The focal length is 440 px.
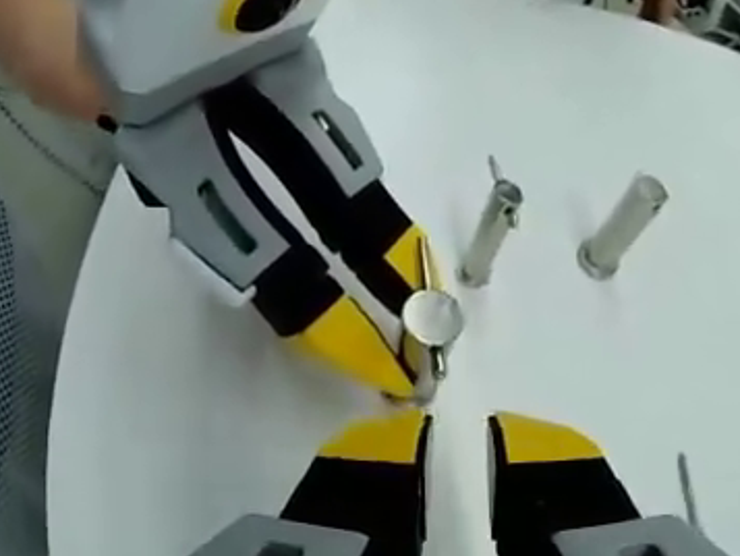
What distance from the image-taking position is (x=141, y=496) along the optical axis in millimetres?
152

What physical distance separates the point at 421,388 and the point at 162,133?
0.415 feet

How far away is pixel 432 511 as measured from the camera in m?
0.159

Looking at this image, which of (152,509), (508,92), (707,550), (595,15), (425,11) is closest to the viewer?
(707,550)

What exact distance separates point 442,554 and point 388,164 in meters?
0.210

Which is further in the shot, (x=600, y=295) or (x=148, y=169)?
(x=600, y=295)

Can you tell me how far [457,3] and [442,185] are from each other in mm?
287

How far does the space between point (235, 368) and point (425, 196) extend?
14.0cm

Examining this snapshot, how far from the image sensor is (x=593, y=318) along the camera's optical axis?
0.209 meters

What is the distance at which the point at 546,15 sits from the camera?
41.1 cm

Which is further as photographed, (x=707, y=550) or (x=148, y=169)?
(x=148, y=169)

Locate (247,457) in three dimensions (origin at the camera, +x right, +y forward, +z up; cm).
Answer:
(-5.2, 16.8, -7.5)

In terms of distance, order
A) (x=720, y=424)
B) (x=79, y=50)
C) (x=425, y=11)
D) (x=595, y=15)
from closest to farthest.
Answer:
(x=79, y=50) < (x=720, y=424) < (x=425, y=11) < (x=595, y=15)

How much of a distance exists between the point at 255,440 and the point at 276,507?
2.9cm

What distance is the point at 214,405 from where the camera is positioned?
17.8 centimetres

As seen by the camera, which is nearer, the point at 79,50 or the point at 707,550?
the point at 707,550

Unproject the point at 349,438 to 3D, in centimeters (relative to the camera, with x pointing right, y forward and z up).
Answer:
(-0.6, 9.9, -3.8)

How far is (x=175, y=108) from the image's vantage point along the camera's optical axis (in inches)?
4.73

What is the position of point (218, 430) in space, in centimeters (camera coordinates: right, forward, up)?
(-6.5, 17.2, -6.5)

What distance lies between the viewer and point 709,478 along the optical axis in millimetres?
158

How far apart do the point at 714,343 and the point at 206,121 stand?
0.915 feet

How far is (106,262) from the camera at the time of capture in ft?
0.689

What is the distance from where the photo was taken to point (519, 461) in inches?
3.32
